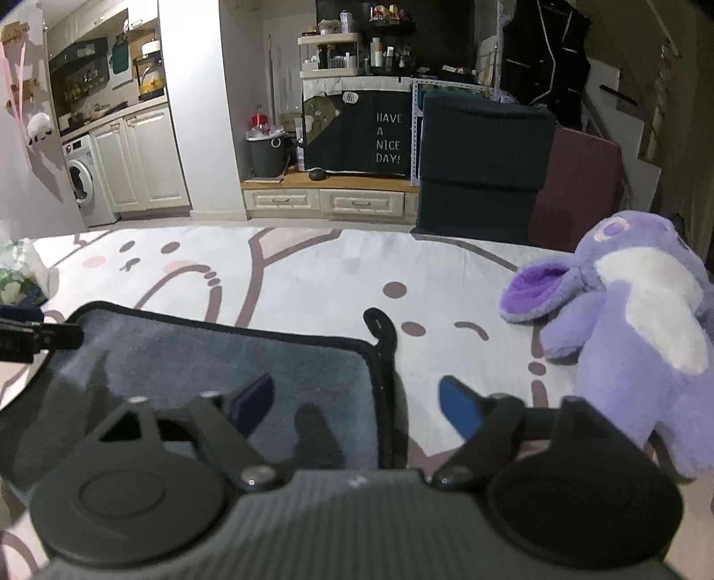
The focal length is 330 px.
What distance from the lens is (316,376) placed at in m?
0.198

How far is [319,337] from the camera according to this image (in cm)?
22.3

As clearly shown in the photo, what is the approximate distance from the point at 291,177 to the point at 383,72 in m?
0.835

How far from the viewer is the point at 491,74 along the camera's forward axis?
1.294 metres

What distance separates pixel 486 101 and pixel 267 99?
1.744 m

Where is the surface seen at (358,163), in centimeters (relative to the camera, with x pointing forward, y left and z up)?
(178.2, -0.2, 80.0)

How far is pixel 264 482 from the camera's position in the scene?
2.15 inches

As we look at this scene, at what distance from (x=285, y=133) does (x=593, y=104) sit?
1.797 metres

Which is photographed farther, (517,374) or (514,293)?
(514,293)

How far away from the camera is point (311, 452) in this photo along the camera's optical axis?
158mm

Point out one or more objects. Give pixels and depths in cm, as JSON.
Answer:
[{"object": "dark chair", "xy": [482, 169], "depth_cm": 82.5}, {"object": "purple plush toy", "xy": [633, 330], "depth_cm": 14.7}]

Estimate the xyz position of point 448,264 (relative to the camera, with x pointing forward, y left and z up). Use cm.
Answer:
(30.1, -8.5, 3.6)

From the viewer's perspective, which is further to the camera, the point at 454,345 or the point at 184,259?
the point at 184,259

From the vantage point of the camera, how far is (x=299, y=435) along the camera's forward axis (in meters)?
0.166

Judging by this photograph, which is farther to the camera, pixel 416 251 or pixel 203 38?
pixel 203 38

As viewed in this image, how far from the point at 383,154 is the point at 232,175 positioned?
0.924 m

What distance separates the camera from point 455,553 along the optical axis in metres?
0.037

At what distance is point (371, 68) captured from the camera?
4.754 ft
